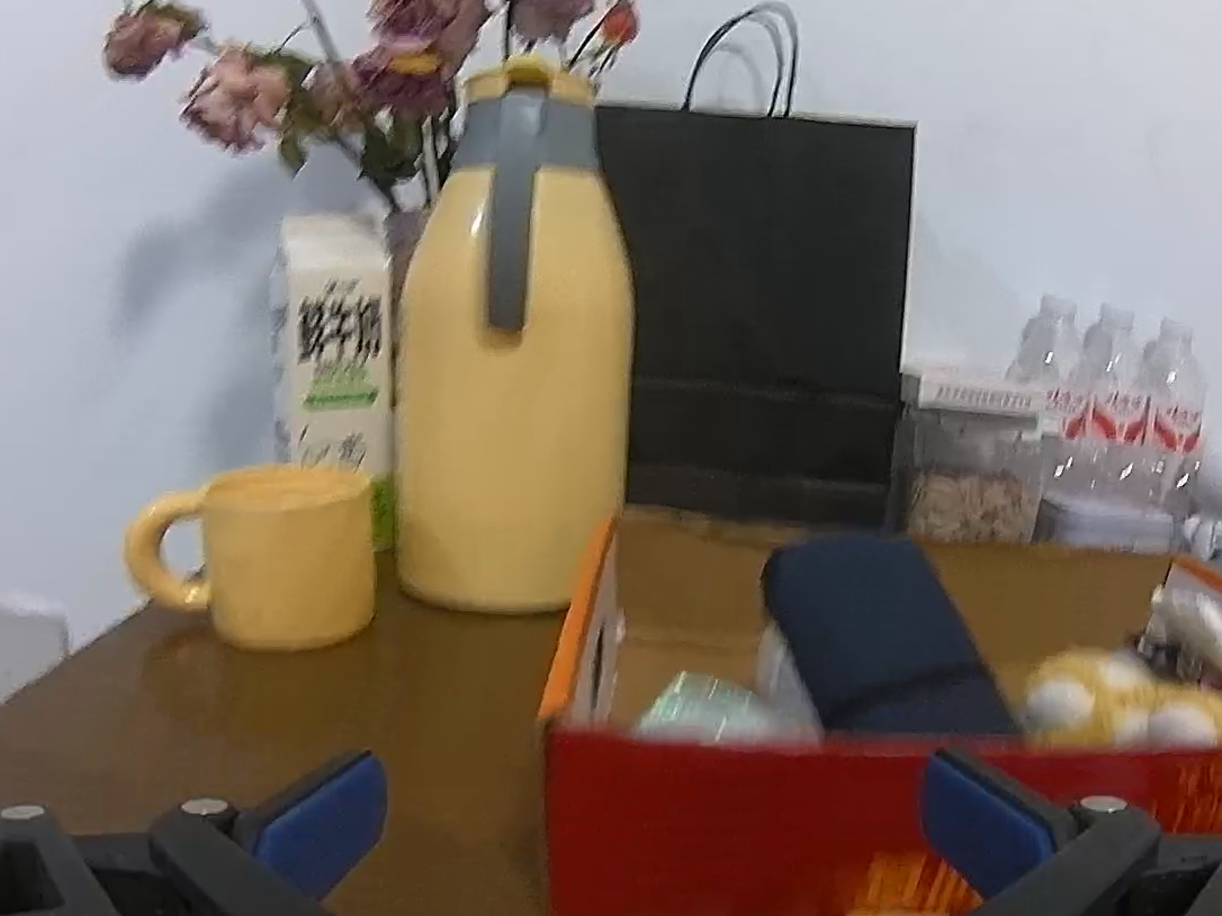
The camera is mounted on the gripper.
The range from the camera to the jug is 404 mm.
Width-wise, the jug comes in at 131 mm.
The box at (662, 835) lies at roughly 207 mm from the camera.
